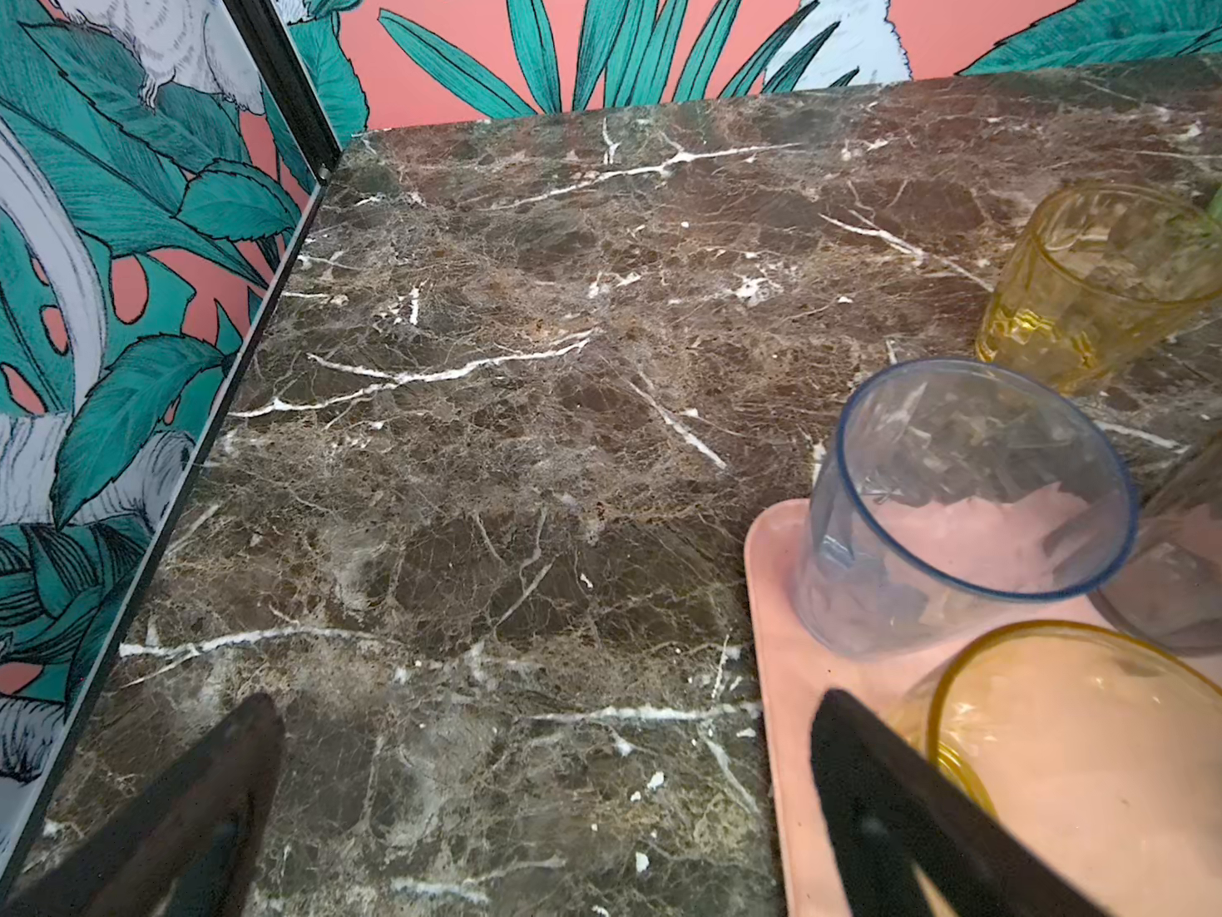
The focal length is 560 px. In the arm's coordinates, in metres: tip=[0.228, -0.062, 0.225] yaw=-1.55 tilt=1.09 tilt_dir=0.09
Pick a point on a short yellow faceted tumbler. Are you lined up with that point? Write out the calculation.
Short yellow faceted tumbler: at (1125, 260)
Going straight down, the gripper lands at: (593, 791)
Gap right in the image: about 0.320 m
Gap up in the image: about 0.231 m
Image right, in the arm's axes = (cos(yaw), sin(yaw)) = (cos(-1.55), sin(-1.55)) = (0.021, -1.000)
Image up, in the arm's axes = (-sin(yaw), cos(yaw)) = (1.000, 0.021)
Move = gap right * image right + gap up * image up = 0.320 * (0.021, -1.000) + 0.231 * (1.000, 0.021) = (0.238, -0.315) m
Target = tip + move = (0.228, -0.062) + (0.238, -0.315) = (0.466, -0.377) m
Distance to move = sqrt(0.238^2 + (-0.315)^2) = 0.395 m
Lined up (within 0.02 m)? 0.395 >= 0.02, so no
